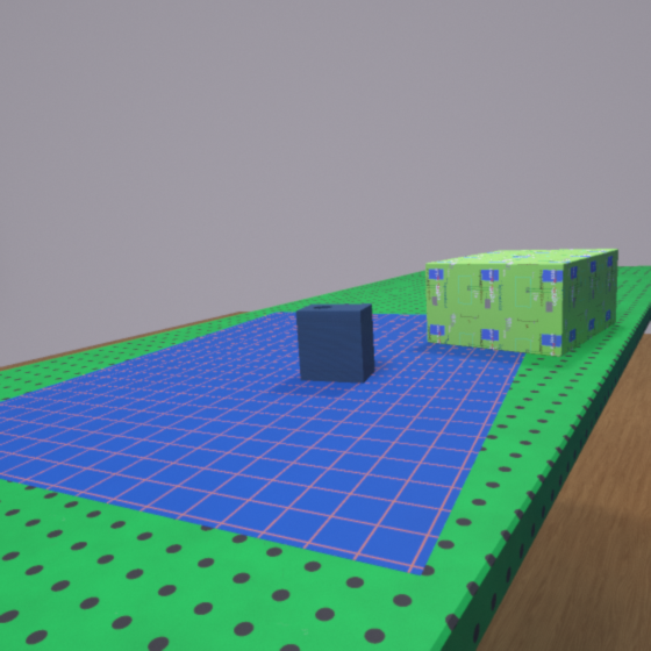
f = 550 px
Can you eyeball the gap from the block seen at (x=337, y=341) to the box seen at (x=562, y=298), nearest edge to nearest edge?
13.2cm.
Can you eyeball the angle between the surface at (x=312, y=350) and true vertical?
0°.
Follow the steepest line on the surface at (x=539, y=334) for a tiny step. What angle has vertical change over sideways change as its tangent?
90°.
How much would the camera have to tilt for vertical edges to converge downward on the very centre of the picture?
80°.
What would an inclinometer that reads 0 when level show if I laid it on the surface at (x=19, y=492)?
0°.
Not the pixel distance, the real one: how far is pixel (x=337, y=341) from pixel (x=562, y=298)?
22.5cm.
